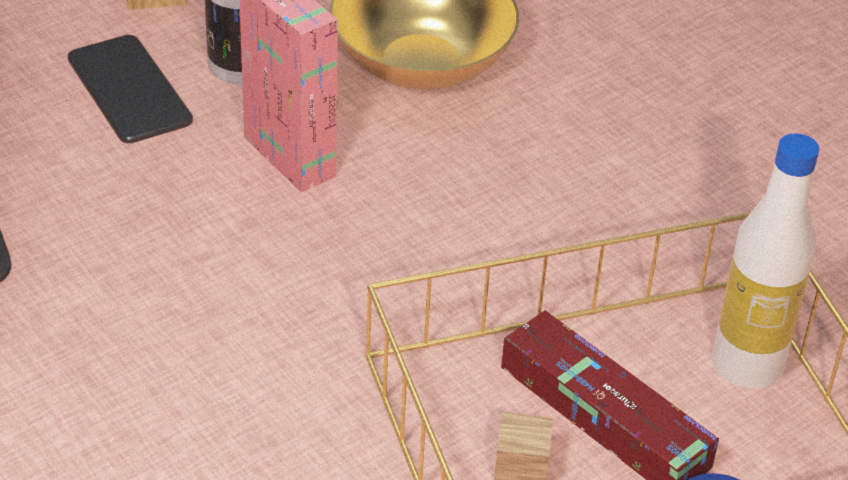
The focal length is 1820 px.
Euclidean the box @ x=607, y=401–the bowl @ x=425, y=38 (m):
0.5
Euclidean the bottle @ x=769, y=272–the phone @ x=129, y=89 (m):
0.7
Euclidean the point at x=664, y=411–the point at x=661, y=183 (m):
0.3
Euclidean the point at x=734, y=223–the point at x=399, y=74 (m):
0.3
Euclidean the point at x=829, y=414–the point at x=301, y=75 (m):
0.5
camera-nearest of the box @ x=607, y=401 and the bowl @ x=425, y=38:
box
